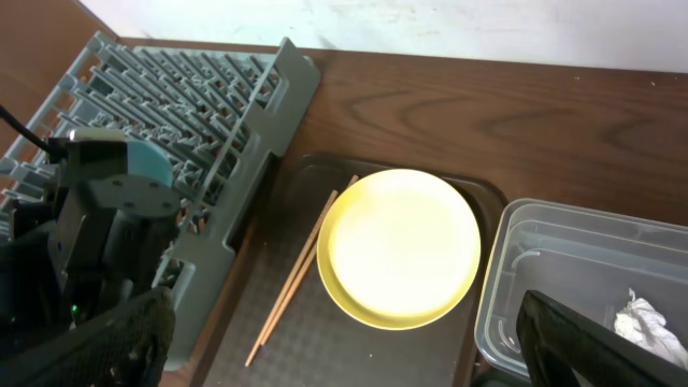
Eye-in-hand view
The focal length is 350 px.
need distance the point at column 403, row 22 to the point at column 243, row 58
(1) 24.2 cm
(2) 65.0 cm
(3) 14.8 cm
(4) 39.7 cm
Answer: (1)
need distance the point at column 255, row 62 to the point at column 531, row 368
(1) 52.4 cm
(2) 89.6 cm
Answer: (1)
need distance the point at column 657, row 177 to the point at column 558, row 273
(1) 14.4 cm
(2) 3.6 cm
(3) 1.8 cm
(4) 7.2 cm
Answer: (1)
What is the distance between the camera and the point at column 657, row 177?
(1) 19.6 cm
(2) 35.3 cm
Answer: (2)
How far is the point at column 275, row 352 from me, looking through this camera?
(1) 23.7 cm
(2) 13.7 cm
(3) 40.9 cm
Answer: (3)
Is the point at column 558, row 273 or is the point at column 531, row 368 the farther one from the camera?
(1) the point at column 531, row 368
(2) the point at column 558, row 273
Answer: (2)
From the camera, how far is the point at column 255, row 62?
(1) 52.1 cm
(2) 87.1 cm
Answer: (1)
